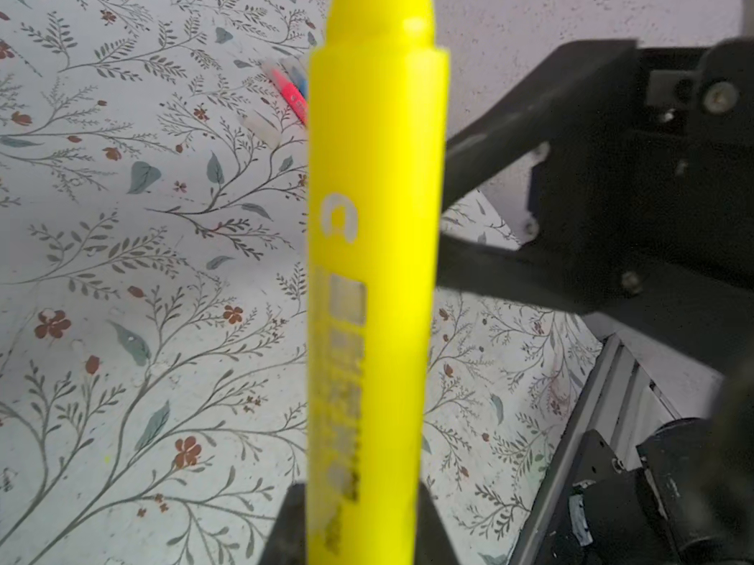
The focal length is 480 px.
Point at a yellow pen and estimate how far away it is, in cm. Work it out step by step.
Pixel: (377, 252)
Edge pixels: (309, 234), (438, 236)
Apparent span = √((438 − 309)² + (236 − 234)²) = 129 px
Physical span ≈ 1.4 cm
Depth = focal length × physical span ÷ apparent span = 480 × 1.4 ÷ 129 = 5.2 cm
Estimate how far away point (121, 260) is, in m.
0.302
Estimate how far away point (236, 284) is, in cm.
34.3
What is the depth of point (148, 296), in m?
0.300
